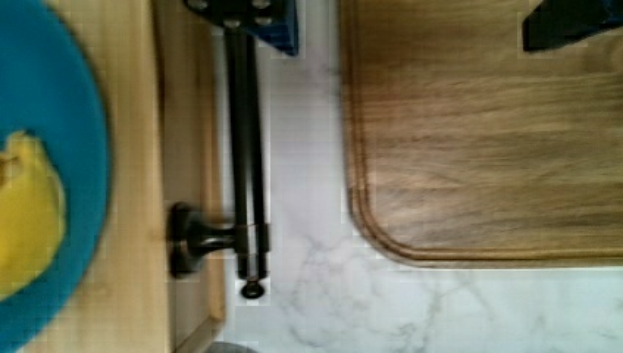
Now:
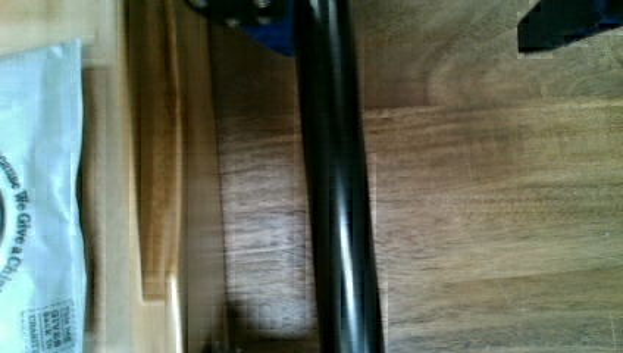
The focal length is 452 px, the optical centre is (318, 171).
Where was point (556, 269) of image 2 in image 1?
out of view
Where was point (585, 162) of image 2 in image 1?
out of view
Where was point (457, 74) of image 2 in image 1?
out of view
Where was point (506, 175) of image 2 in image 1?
out of view
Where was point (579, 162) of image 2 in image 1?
out of view
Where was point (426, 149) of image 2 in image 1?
[609, 99]
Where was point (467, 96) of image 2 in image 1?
out of view
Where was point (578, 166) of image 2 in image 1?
out of view
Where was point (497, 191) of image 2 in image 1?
out of view
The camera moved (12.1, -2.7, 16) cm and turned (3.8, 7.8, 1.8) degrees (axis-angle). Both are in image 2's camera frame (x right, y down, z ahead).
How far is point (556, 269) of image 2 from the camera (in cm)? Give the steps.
Match in image 1: out of view, so can't triangulate
Estimated depth ≈ 22.3 cm
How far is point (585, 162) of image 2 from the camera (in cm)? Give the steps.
Match in image 1: out of view, so can't triangulate
Estimated depth ≈ 23.0 cm
